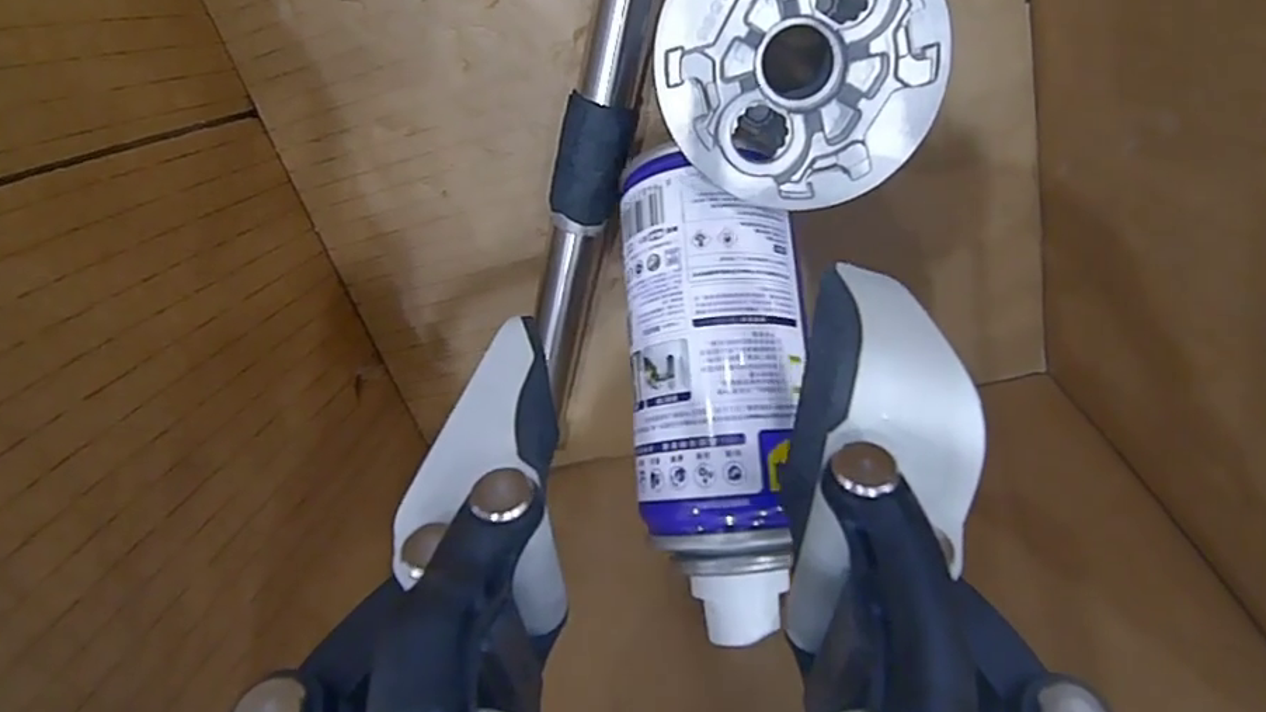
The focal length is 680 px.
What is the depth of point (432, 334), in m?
0.23
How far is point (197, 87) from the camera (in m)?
0.18
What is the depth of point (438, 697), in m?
0.06
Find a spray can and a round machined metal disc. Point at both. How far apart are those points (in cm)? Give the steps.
Spray can: pixel (706, 263), depth ≈ 15.4 cm
Round machined metal disc: pixel (800, 42), depth ≈ 13.3 cm
Offset in the image plane ≈ 4.7 cm
Depth offset = 15.4 - 13.3 = 2.1 cm
Total distance = √(offset in the image plane² + depth offset²) = √(4.7² + 2.1²) = 5.1 cm
